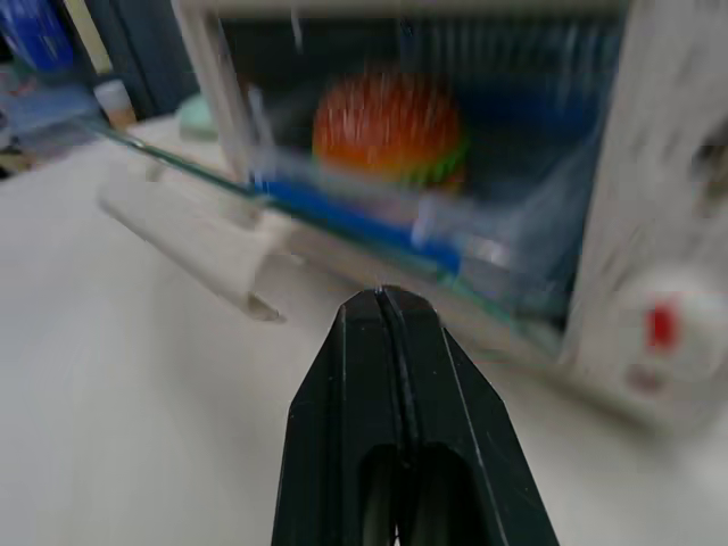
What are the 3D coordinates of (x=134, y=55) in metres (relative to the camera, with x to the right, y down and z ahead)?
(-0.463, -0.453, 0.929)

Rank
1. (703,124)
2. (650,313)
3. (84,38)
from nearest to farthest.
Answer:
1. (703,124)
2. (650,313)
3. (84,38)

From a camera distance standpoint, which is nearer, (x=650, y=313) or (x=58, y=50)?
(x=650, y=313)

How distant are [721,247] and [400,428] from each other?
117 mm

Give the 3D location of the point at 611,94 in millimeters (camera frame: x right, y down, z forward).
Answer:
(71, -49, 124)

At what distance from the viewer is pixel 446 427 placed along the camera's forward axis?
0.196ft

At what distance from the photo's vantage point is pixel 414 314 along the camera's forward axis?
0.255 feet

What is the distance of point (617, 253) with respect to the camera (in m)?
0.15

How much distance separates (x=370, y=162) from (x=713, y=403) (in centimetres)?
17.4

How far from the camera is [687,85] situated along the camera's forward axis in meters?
0.11

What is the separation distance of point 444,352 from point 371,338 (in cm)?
1.2

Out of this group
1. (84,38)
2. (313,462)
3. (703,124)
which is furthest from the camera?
(84,38)

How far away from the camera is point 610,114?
12.7cm

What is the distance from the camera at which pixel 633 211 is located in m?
0.14

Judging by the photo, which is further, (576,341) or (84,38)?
(84,38)

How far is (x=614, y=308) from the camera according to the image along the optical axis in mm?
155

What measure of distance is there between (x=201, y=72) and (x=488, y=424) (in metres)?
0.28

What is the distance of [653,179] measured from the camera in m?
0.13

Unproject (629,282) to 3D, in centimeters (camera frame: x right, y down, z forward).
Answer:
(9.1, 0.4, 14.8)

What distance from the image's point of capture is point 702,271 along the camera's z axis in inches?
4.99

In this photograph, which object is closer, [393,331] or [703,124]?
[393,331]

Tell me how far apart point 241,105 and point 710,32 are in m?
0.25

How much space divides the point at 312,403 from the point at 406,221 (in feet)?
0.41
